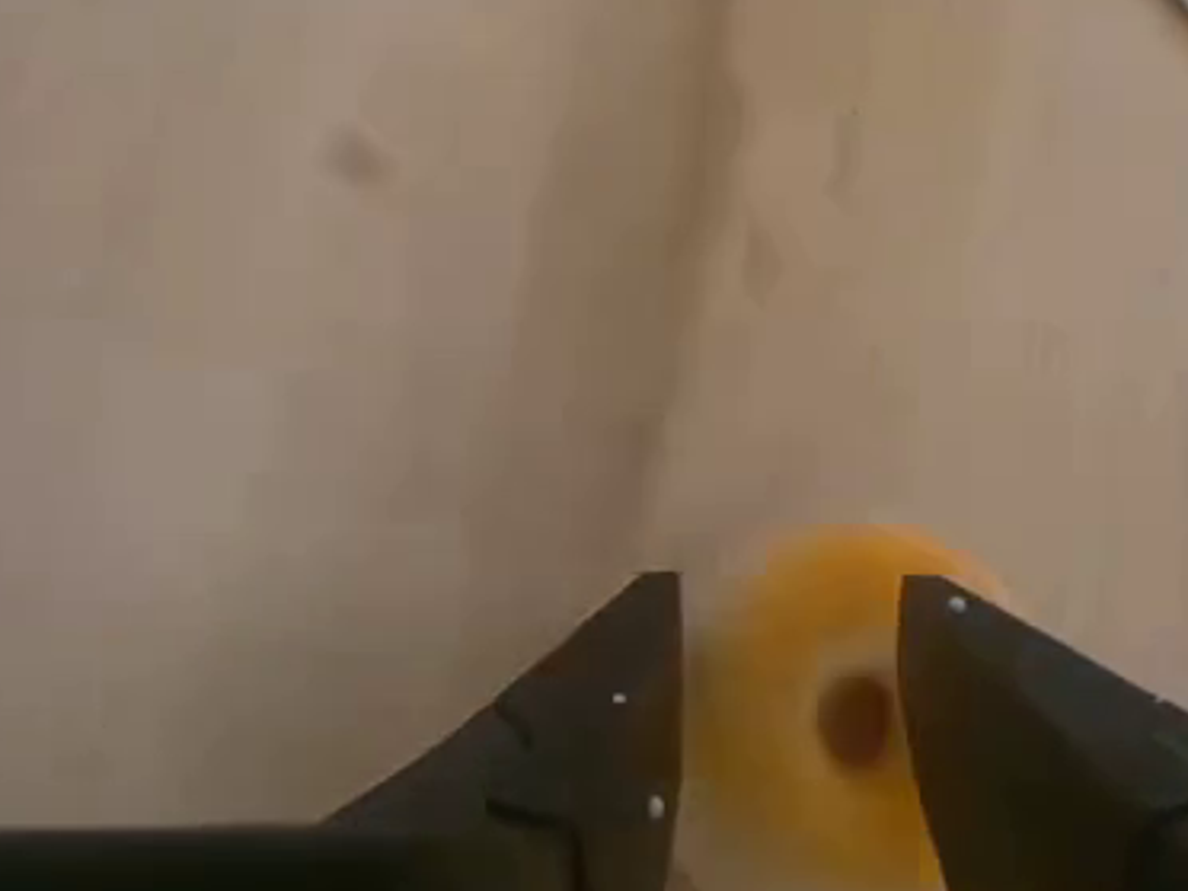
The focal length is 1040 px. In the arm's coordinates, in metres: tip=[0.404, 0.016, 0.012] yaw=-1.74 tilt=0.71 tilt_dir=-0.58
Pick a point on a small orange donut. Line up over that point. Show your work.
Small orange donut: pixel (831, 739)
Spot straight below the gripper: (784, 625)
Offset right in the picture ~ 0.005 m
Offset up in the picture ~ -0.012 m
Picture right, in the arm's axes = (cos(yaw), sin(yaw)) = (cos(-1.74), sin(-1.74)) = (-0.168, -0.986)
Picture up, in the arm's axes = (-sin(yaw), cos(yaw)) = (0.986, -0.168)
Move = offset right * picture right + offset up * picture up = 0.005 * (-0.168, -0.986) + (-0.012) * (0.986, -0.168) = (-0.013, -0.003) m
Target = tip + move = (0.404, 0.016) + (-0.013, -0.003) = (0.391, 0.013) m
Distance to move = sqrt((-0.013)**2 + (-0.003)**2) = 0.013 m
Lined up already (within 0.02 m)? 0.013 < 0.02, so yes
